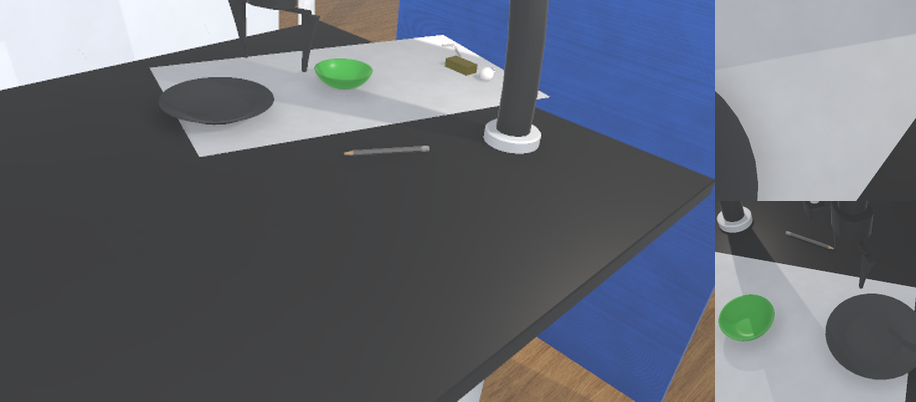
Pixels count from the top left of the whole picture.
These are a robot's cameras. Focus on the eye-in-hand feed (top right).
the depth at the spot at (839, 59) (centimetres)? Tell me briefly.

From where the picture was taken, the spot at (839, 59) is about 24.1 centimetres away.

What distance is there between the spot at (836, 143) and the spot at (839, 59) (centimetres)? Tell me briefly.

Straight-line distance, the spot at (836, 143) to the spot at (839, 59): 6.6 centimetres.

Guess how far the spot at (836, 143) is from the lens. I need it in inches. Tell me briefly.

Relative to the camera, the spot at (836, 143) sits at a depth of 9.6 inches.

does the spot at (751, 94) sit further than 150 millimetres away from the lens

Yes.

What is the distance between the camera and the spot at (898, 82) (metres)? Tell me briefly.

The distance from the camera to the spot at (898, 82) is 0.249 metres.

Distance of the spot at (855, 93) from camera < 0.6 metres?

Yes.

